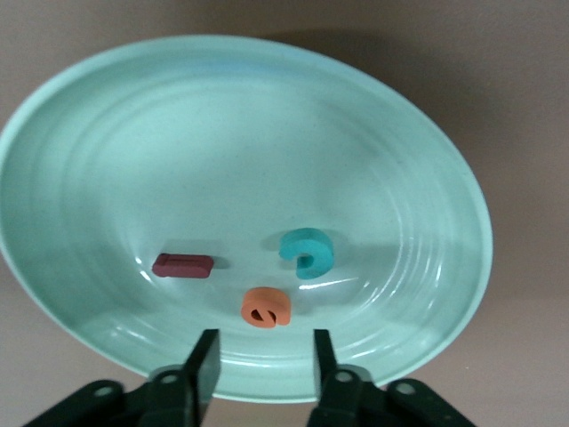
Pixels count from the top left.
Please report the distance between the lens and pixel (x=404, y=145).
Roughly 11.2 centimeters.
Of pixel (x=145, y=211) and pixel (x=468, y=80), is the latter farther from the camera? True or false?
False.
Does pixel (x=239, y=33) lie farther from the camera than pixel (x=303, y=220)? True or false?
False.
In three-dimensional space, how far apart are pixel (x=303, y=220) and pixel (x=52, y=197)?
Roughly 10.1 centimeters.
